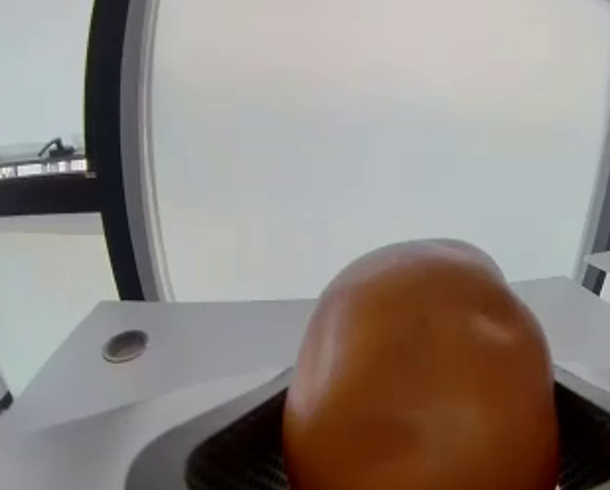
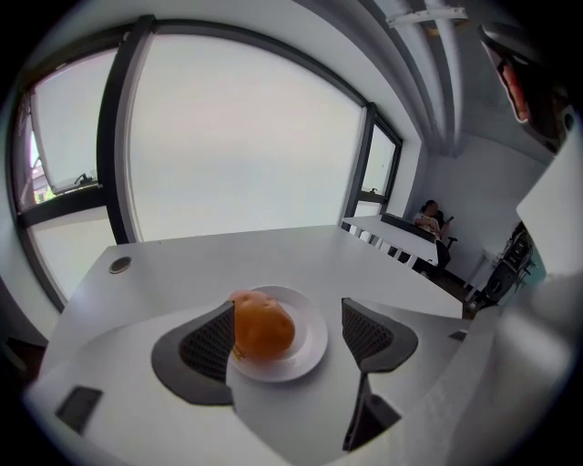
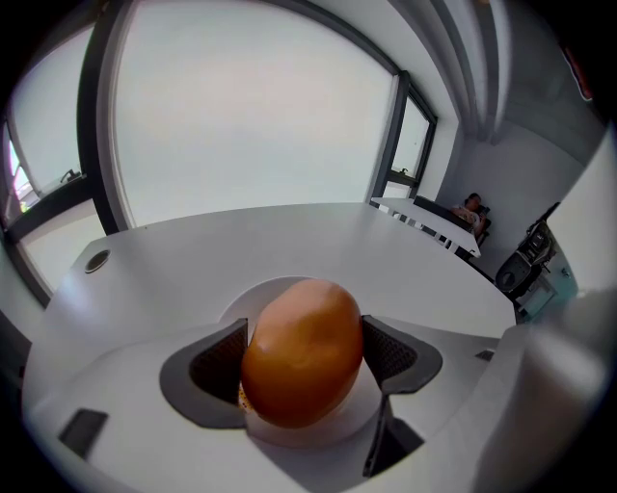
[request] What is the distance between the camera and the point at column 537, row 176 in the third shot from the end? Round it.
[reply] 31 inches
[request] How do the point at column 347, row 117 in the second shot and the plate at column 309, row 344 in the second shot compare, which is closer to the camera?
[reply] The plate at column 309, row 344 in the second shot
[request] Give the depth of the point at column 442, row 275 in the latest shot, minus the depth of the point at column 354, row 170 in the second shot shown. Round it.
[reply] -36 inches
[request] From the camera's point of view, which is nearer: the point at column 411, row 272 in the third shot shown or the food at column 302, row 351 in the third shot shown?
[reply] The food at column 302, row 351 in the third shot shown
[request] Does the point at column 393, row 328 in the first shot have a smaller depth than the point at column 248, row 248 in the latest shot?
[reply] Yes
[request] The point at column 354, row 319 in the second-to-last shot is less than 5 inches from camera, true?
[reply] Yes
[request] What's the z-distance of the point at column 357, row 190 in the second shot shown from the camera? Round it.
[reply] 47 inches
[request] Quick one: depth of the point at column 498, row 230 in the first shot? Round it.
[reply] 34 inches
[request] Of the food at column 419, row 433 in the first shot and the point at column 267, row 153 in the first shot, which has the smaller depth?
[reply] The food at column 419, row 433 in the first shot
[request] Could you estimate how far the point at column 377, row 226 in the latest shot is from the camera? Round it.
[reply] 15 inches
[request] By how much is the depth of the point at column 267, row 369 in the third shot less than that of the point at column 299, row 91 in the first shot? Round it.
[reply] 26 inches
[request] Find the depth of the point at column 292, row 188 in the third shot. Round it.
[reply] 32 inches
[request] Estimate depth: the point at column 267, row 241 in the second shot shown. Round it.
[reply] 17 inches
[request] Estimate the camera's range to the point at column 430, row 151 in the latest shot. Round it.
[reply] 49 inches
